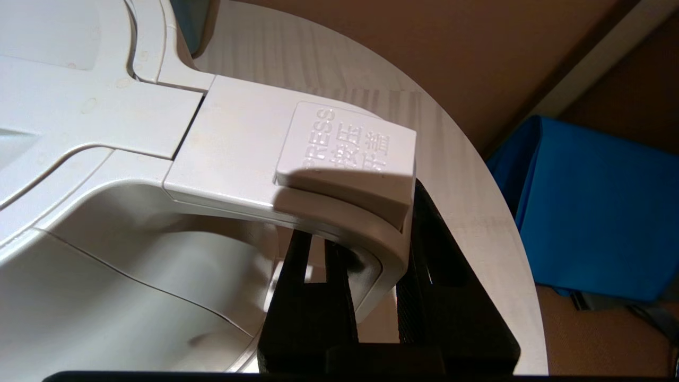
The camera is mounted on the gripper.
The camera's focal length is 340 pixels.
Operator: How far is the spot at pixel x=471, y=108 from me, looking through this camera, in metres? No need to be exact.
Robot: about 0.54 metres
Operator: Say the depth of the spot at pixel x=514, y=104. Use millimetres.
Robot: about 535 millimetres
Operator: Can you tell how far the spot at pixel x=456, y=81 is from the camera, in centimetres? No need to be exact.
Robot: about 48 centimetres
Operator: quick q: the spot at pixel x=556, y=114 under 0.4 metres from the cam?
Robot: no
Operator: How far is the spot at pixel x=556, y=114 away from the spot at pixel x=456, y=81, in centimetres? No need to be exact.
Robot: about 19 centimetres
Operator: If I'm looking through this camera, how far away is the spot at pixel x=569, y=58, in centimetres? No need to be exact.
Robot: about 45 centimetres
